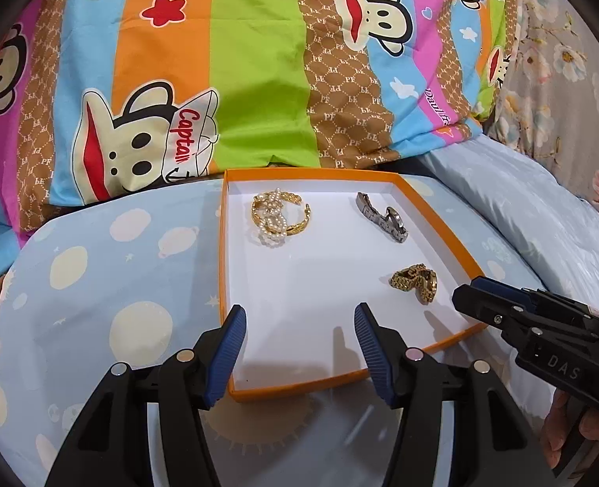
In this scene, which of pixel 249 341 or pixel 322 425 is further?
pixel 249 341

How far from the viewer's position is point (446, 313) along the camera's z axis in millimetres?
169

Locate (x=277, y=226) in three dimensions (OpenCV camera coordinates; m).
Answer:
(-0.019, -0.015, 0.213)

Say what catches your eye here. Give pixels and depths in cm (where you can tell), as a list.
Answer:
- gold watch [416, 282]: 18.3 cm
- silver watch [382, 220]: 23.4 cm
- pale blue pillow [514, 209]
- orange-rimmed white tray [226, 288]
- bright striped cartoon-monkey quilt [259, 88]: 27.4 cm

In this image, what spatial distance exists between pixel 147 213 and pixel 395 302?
246mm

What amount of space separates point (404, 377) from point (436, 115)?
534mm

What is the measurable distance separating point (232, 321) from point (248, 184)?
17.4cm

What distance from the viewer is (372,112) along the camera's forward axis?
34.4 centimetres

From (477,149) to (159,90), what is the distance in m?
0.68

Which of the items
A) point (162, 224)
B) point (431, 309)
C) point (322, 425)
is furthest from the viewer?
point (162, 224)

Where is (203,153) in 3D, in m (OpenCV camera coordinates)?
(-0.123, -0.116, 0.278)

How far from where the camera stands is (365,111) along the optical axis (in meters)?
0.34

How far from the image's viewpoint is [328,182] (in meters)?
0.27

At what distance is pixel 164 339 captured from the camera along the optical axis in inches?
5.06

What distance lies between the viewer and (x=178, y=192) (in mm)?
240

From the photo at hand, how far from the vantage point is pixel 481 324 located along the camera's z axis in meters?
0.14

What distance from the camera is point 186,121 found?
0.849ft

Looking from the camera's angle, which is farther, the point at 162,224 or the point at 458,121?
the point at 458,121
